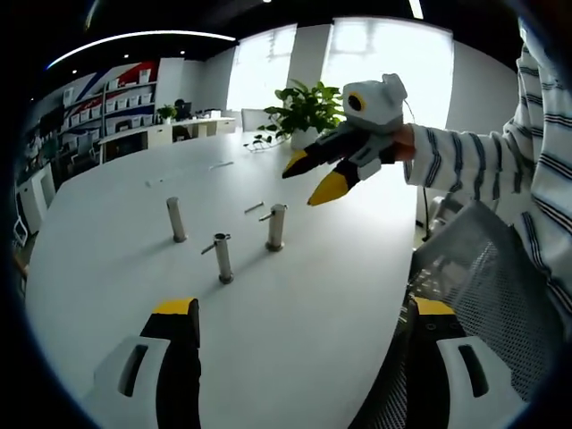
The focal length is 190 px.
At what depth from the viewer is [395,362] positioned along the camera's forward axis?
0.505 ft

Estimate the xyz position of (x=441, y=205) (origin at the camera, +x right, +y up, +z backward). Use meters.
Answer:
(1.066, 0.099, -1.120)

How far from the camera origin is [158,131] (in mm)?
1934

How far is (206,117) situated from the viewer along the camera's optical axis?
3.010m

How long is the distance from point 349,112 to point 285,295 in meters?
0.248

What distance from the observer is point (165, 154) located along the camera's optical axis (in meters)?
0.628

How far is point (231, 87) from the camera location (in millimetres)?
3267

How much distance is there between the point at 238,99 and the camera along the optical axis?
329.9cm

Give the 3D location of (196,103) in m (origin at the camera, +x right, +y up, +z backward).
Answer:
(-2.933, 3.277, -4.058)

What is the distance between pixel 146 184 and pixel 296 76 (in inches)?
113.77

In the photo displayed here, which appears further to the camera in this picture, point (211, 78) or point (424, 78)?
point (211, 78)

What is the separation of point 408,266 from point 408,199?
367 millimetres

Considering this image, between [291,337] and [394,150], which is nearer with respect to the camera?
[291,337]

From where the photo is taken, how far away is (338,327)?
0.178 meters

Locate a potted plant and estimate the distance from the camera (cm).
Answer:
[304,112], 75.2 cm

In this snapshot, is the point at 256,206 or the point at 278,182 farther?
the point at 278,182

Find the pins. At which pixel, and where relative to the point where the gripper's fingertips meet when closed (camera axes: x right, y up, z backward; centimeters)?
(222, 257), offset (-8.5, 1.7, -7.0)

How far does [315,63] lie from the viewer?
2.082 meters

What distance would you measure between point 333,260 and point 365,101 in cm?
22.1
